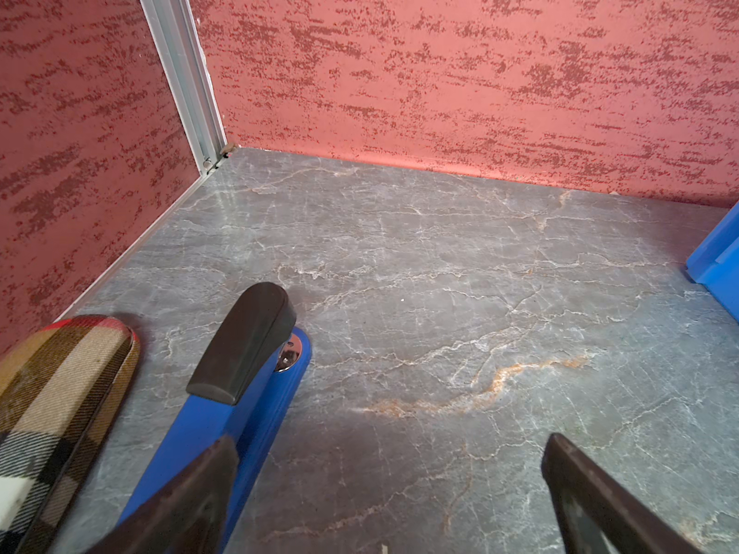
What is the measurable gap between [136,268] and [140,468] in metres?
0.16

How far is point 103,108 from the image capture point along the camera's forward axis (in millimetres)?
312

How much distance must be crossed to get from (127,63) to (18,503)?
36.2 cm

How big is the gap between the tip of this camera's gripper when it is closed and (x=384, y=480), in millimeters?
91

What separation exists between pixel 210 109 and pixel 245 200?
0.17 meters

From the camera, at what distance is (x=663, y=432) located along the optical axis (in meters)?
0.19

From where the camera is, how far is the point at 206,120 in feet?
1.37

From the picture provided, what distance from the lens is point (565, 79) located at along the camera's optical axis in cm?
34.0

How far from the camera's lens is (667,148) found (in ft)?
1.21

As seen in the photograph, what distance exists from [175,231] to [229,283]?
0.295 feet

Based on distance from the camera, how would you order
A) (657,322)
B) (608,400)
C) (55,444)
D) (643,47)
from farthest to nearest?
(643,47), (657,322), (608,400), (55,444)

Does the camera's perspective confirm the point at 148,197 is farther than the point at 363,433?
Yes

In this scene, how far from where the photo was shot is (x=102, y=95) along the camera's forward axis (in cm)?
30.9

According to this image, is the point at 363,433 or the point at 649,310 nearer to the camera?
the point at 363,433

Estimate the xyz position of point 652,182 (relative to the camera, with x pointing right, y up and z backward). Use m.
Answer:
(0.385, 0.120, -0.399)

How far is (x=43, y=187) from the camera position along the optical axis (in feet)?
0.89

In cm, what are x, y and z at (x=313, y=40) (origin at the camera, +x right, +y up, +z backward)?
(-6.3, 25.3, -36.0)

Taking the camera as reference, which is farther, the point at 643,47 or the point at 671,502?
the point at 643,47

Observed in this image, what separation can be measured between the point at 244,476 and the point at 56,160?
294 millimetres

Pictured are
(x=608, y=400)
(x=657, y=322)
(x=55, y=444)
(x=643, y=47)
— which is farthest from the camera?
(x=643, y=47)

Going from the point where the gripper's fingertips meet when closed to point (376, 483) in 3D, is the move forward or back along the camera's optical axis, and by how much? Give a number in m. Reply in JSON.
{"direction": "forward", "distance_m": 0.074}

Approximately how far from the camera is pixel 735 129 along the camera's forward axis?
0.34 meters

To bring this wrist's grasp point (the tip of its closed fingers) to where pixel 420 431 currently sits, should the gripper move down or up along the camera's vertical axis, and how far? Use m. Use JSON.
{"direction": "down", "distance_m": 0.037}

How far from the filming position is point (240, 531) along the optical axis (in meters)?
0.15

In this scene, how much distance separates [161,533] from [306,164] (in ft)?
1.25

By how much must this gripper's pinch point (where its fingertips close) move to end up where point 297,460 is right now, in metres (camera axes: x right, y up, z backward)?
(-0.044, -0.044, -0.081)

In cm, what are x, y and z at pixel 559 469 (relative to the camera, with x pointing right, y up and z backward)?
(5.3, -5.0, -8.3)
